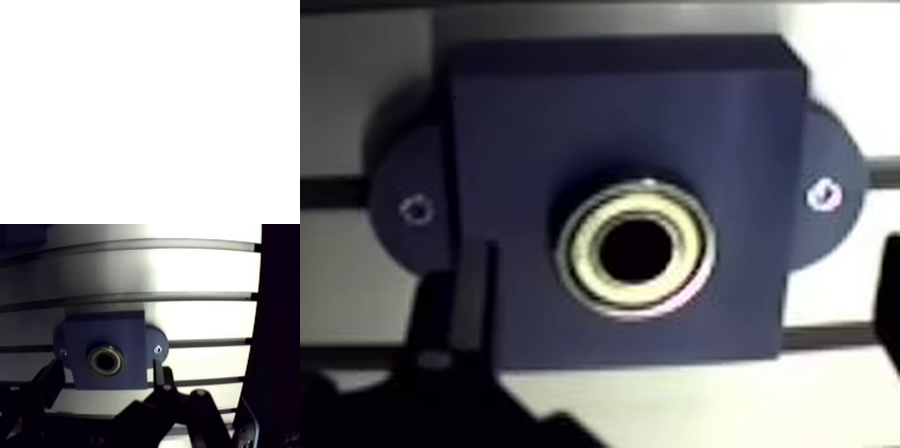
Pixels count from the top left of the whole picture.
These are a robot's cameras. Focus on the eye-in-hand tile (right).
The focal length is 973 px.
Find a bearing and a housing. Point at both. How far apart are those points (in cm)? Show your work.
Bearing: pixel (638, 247), depth ≈ 21.1 cm
Housing: pixel (621, 99), depth ≈ 19.7 cm
Gap in the image plane ≈ 3.2 cm
Depth gap = 21.1 - 19.7 = 1.4 cm
Straight-line distance = sqrt(gap in the image plane^2 + depth gap^2) = sqrt(3.2^2 + 1.4^2) = 3.5 cm
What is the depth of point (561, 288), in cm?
21.6
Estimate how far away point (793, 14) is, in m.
0.215
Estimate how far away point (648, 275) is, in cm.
21.0
